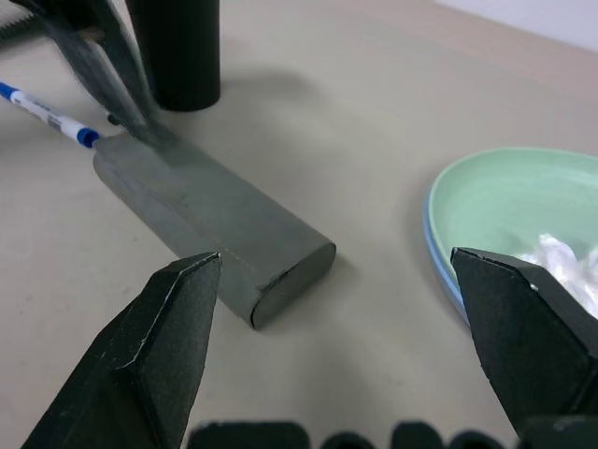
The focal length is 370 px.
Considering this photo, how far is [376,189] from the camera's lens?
0.808 feet

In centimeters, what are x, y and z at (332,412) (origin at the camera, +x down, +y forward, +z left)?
(7.4, 14.4, -1.5)

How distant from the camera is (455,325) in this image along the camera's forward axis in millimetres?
177

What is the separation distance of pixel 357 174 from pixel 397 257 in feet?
0.244

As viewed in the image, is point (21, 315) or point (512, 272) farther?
point (21, 315)

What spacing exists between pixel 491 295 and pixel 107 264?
0.178 metres

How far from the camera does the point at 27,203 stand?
0.216 meters

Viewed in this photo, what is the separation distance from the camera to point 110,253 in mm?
196

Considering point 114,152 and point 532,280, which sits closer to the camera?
point 532,280

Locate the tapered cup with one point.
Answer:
(175, 49)

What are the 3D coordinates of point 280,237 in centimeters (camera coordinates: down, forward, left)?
(0.6, 17.2, 0.6)

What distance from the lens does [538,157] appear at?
9.64 inches

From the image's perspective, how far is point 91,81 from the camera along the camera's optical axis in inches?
7.27

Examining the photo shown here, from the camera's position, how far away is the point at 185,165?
0.206m

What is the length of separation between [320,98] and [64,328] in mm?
262

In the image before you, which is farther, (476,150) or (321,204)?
(476,150)

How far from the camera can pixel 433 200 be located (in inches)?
7.61

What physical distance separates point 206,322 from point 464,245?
0.157 m
